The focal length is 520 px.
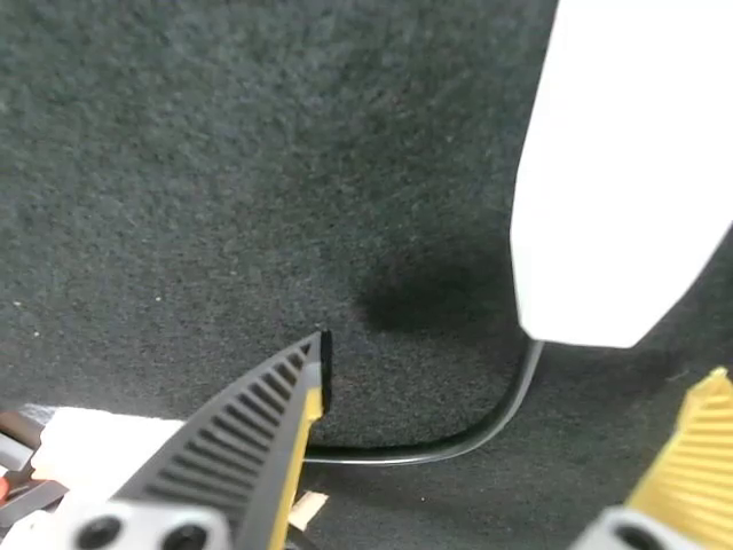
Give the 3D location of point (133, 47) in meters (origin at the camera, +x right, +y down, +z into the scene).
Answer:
(-0.039, -0.040, 0.093)

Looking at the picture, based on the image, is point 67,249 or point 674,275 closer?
point 674,275

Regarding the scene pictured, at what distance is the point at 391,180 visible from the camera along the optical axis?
0.101 m

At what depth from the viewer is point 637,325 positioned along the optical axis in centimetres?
7.8

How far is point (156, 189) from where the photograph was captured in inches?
4.51

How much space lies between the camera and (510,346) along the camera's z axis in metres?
0.127

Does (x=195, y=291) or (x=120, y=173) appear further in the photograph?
(x=195, y=291)

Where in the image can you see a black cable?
(458,441)

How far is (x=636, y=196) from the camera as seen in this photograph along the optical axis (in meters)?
0.065

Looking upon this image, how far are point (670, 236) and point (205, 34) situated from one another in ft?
0.256

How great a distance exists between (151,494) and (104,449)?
0.448 ft

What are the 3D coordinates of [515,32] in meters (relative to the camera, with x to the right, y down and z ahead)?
(0.024, -0.036, 0.079)

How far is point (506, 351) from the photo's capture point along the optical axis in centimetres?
12.8

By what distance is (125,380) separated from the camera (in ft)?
0.568

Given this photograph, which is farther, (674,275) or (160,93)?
(160,93)

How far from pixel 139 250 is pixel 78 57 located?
0.047m

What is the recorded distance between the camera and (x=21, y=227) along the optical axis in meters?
0.132
